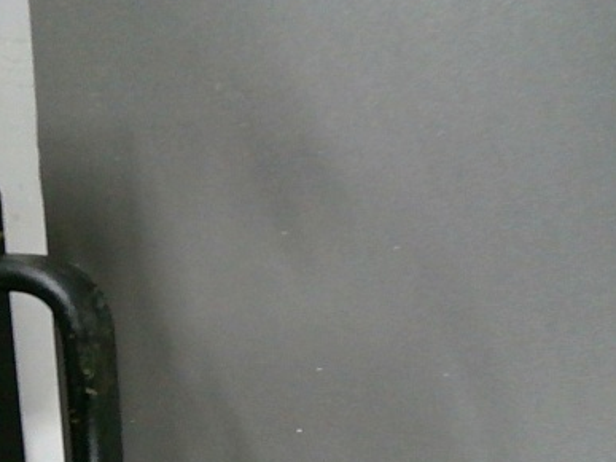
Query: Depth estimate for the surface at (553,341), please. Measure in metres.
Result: Around 0.270 m.
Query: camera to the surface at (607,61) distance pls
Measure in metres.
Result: Around 0.261 m.
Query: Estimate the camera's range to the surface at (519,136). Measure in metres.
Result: Around 0.267 m.
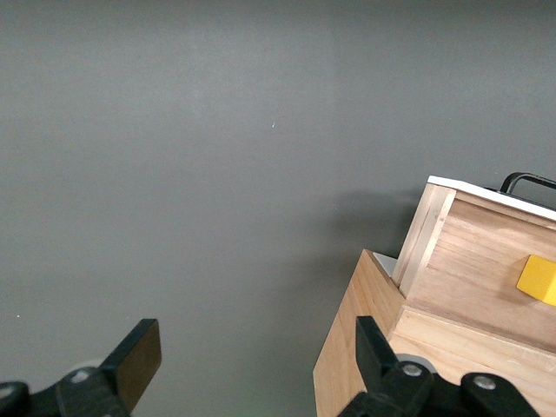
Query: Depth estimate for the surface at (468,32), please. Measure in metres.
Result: Around 0.495 m.
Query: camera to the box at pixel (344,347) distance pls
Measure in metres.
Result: Around 0.505 m.
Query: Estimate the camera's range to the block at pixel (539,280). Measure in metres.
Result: Around 0.444 m.
